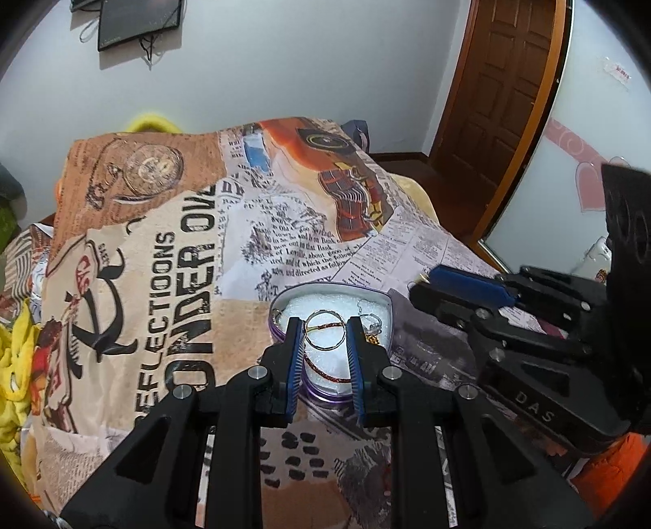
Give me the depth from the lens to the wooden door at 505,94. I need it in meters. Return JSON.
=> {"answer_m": 1.085}
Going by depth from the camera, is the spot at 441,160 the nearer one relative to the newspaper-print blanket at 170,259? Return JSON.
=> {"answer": false}
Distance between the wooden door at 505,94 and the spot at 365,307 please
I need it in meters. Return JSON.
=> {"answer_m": 1.905}
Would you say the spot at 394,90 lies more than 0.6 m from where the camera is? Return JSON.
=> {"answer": true}
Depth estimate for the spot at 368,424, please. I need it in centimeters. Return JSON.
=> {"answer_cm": 6.7}
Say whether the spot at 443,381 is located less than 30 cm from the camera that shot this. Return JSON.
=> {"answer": true}
